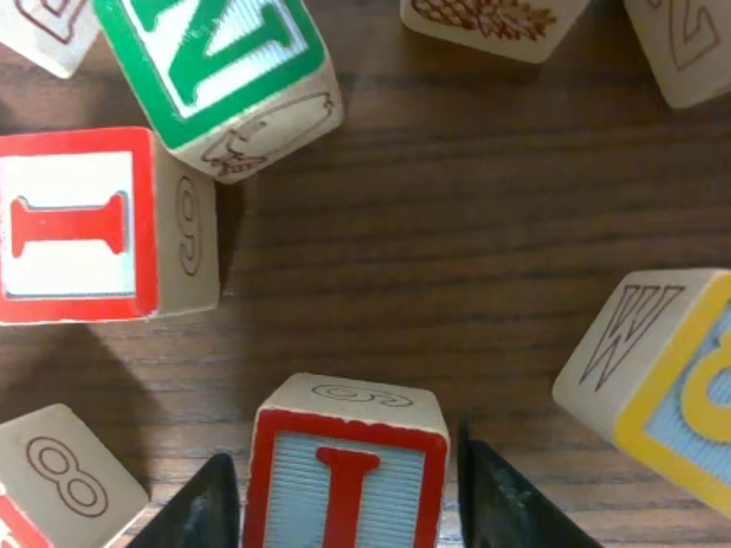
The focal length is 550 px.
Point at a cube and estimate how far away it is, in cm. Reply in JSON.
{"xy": [96, 209], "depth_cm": 8.6}
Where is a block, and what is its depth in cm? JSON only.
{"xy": [713, 379], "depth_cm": 7.7}
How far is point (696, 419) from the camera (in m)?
0.08
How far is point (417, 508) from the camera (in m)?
0.08
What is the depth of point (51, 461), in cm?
10.3
